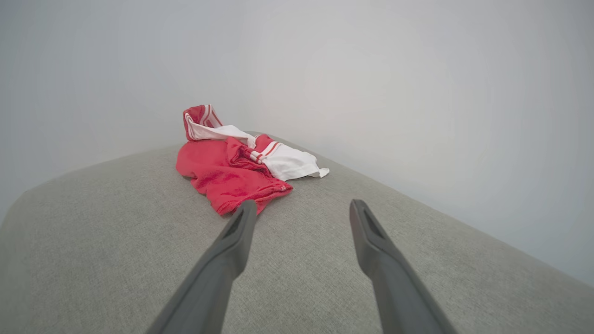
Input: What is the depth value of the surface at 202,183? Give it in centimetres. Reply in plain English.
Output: The surface at 202,183 sits 32.6 cm from the camera.
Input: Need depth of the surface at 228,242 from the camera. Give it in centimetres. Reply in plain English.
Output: The camera depth at the surface at 228,242 is 8.5 cm.
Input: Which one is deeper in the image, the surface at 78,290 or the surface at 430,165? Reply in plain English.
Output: In terms of distance to the camera, between the surface at 430,165 and the surface at 78,290 the larger belongs to the surface at 430,165.
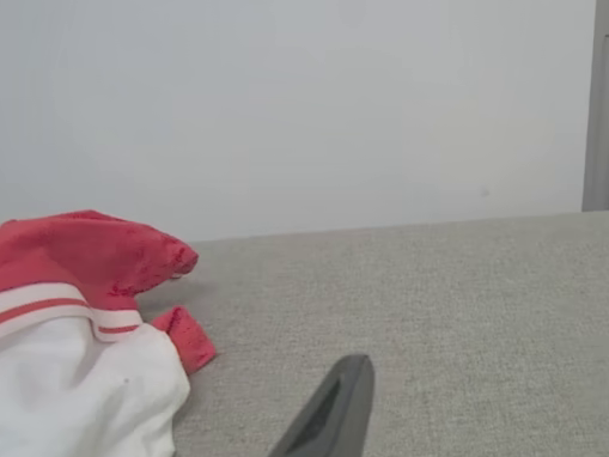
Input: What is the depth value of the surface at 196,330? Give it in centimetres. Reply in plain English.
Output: The surface at 196,330 sits 28.2 cm from the camera.
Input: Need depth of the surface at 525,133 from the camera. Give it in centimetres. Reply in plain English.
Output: The camera depth at the surface at 525,133 is 51.6 cm.
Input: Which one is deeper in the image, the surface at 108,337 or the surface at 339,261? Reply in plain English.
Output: In terms of distance to the camera, between the surface at 339,261 and the surface at 108,337 the larger belongs to the surface at 339,261.
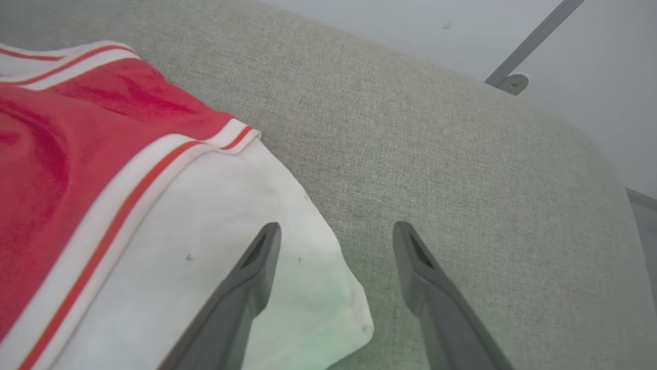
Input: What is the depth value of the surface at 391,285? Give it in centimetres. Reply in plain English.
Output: The surface at 391,285 sits 15.2 cm from the camera.
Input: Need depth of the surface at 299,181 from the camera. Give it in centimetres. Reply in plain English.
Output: The camera depth at the surface at 299,181 is 16.1 cm.
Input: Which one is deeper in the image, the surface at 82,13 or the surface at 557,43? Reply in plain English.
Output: In terms of distance to the camera, between the surface at 557,43 and the surface at 82,13 the larger belongs to the surface at 557,43.
